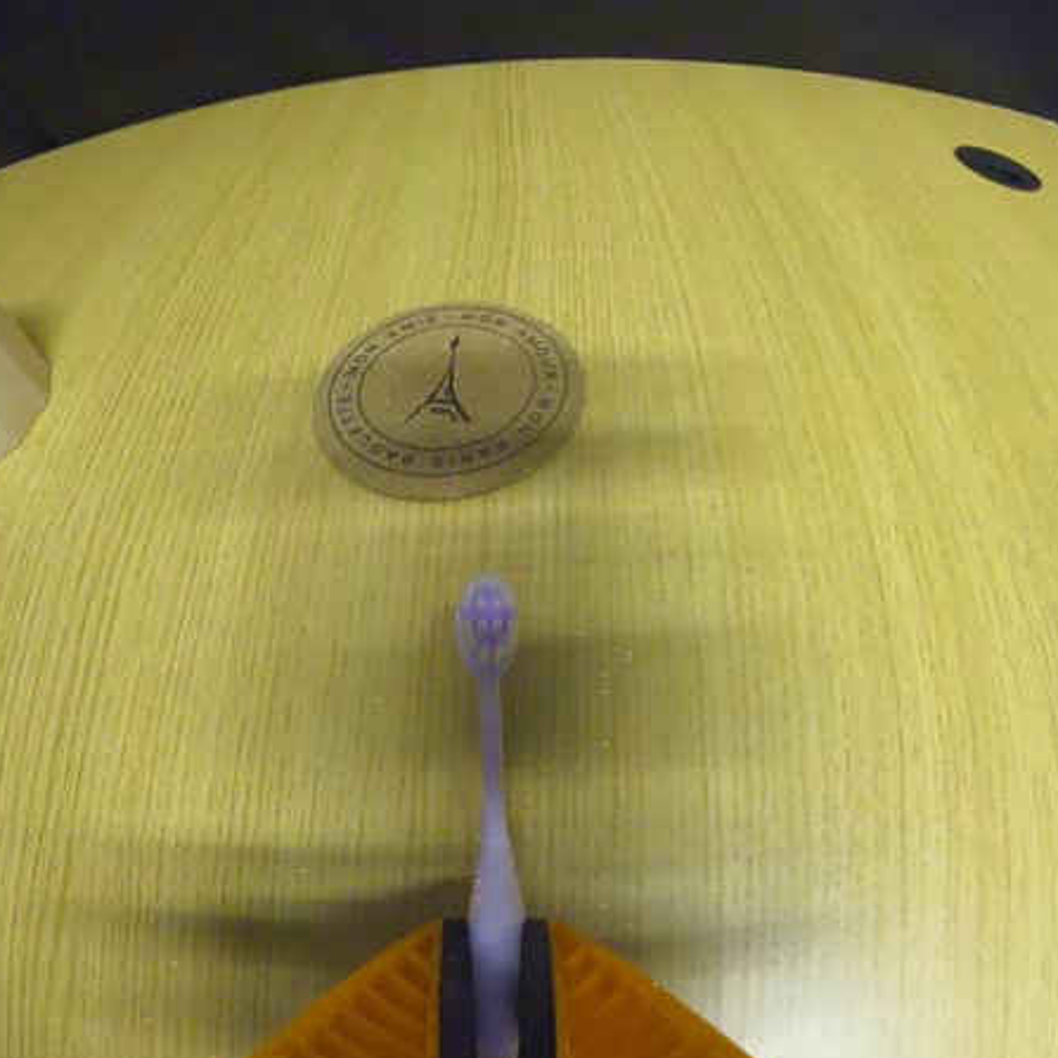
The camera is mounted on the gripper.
camera depth of the round wooden coaster	24.8 cm
estimated width of the round wooden coaster	9.2 cm
